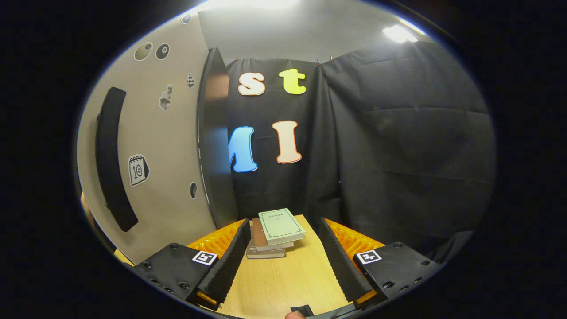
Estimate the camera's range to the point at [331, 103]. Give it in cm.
76.1 cm

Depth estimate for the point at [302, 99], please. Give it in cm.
81.2 cm

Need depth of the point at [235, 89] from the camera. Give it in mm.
727 mm

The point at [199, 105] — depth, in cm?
29.8 cm

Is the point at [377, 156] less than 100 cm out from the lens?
Yes

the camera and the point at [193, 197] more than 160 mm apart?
Yes

